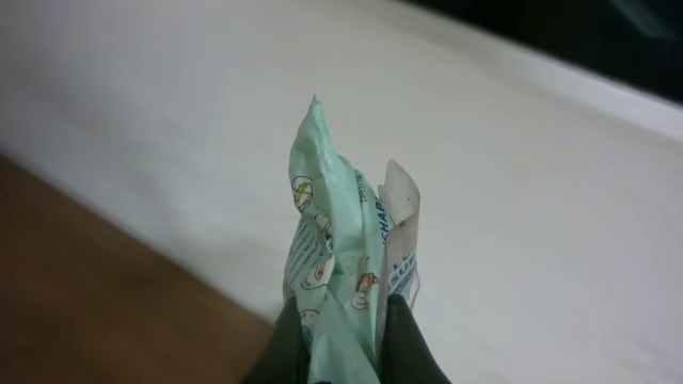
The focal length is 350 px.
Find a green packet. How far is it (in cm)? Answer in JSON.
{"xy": [349, 267], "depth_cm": 8.5}
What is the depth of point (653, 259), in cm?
28.0
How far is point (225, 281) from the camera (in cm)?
45.3
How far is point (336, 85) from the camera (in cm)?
34.1
